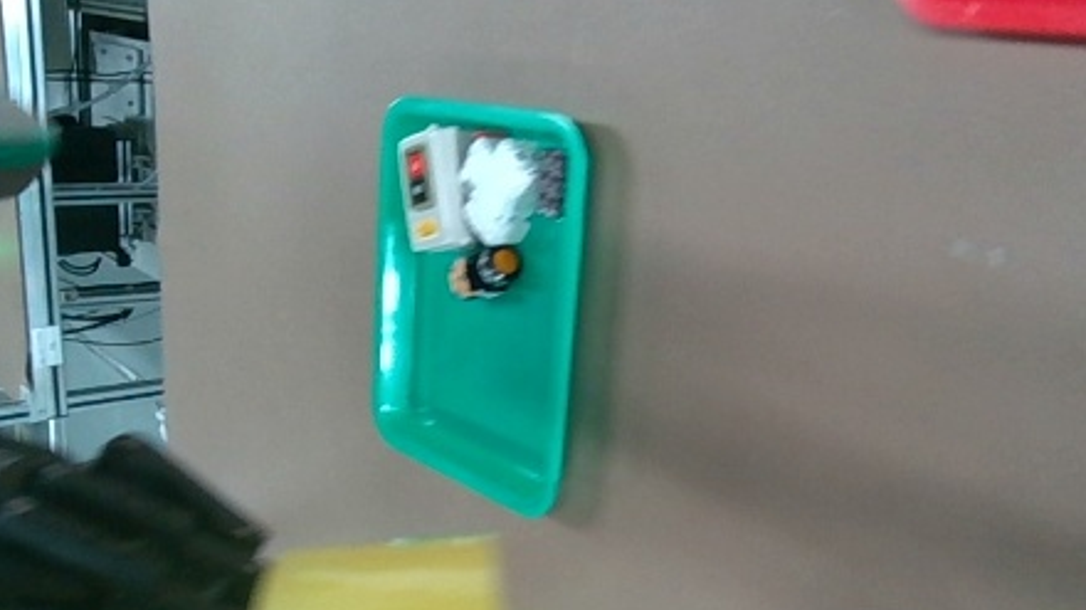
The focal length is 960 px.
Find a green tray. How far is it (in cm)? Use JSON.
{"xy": [467, 374], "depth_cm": 89.1}
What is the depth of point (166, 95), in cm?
125.5
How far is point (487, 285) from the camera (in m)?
0.81
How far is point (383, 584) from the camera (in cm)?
21.7
